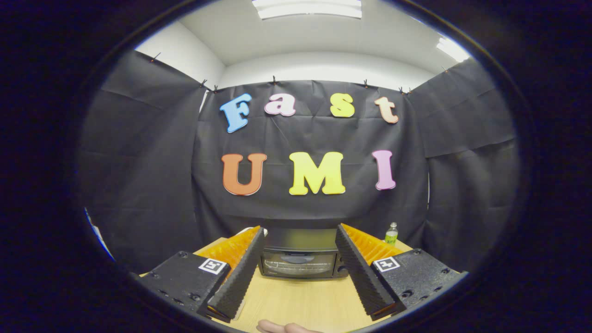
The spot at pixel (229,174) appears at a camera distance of 93 cm.
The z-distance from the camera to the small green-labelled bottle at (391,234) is 53 cm.
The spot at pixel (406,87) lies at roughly 111 cm from the camera.
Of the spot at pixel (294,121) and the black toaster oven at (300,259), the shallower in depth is the black toaster oven at (300,259).
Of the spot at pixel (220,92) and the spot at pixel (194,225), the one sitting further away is the spot at pixel (220,92).
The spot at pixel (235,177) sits 93 cm from the camera.
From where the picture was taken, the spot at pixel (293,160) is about 96 cm away.
